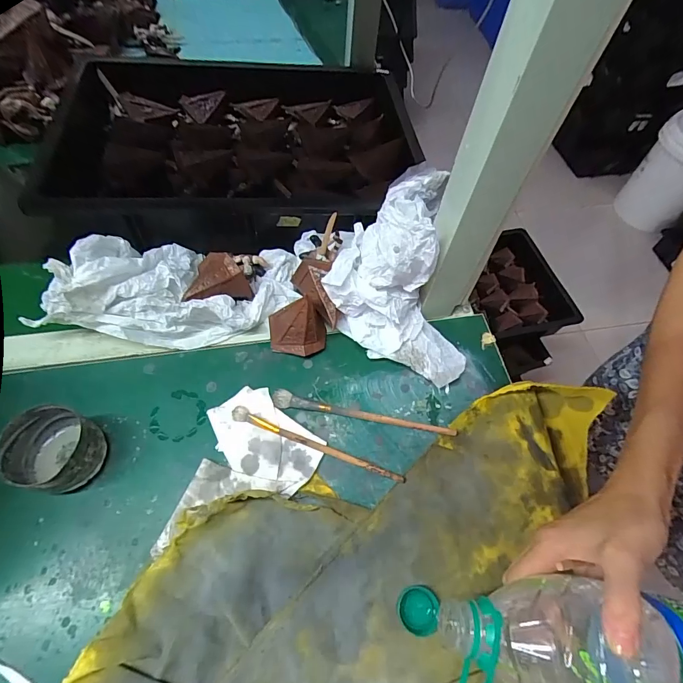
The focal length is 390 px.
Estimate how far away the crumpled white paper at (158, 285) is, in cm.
42.0
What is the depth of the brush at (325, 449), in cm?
36.5
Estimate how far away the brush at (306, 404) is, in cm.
38.4
